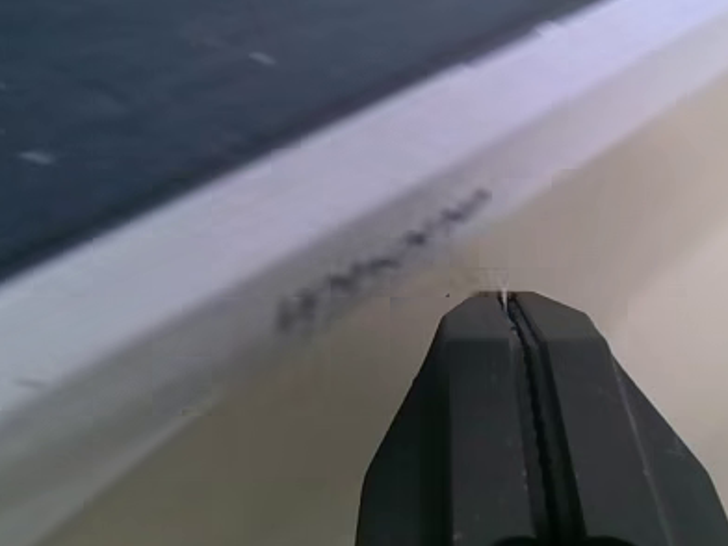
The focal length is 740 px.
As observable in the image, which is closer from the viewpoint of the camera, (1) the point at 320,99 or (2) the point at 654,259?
(1) the point at 320,99

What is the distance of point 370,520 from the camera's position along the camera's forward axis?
6.5cm

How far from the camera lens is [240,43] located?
77 millimetres

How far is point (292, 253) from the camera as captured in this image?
74 millimetres

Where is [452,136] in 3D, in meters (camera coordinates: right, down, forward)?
(0.010, -0.015, 0.079)

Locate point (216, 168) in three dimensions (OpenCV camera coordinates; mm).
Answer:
(-14, -10, 72)

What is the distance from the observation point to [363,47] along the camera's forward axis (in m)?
0.080

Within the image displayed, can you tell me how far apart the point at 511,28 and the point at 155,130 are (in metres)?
0.042

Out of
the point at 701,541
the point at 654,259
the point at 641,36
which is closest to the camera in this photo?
the point at 701,541

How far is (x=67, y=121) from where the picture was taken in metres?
0.071

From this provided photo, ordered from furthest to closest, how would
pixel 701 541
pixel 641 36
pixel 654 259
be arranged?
pixel 654 259 → pixel 641 36 → pixel 701 541

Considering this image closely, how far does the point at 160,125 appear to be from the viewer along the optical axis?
73 mm

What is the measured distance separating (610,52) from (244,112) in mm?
47

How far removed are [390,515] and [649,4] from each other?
0.074 meters

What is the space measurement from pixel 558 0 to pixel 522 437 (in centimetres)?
5.4

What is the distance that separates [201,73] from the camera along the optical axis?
0.247 ft

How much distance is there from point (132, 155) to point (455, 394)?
38mm

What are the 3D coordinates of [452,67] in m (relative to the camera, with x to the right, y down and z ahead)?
(0.010, -0.023, 0.081)

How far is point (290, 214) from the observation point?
2.89 inches

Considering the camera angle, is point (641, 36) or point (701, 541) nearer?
point (701, 541)

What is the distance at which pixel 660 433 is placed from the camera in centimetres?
6.7
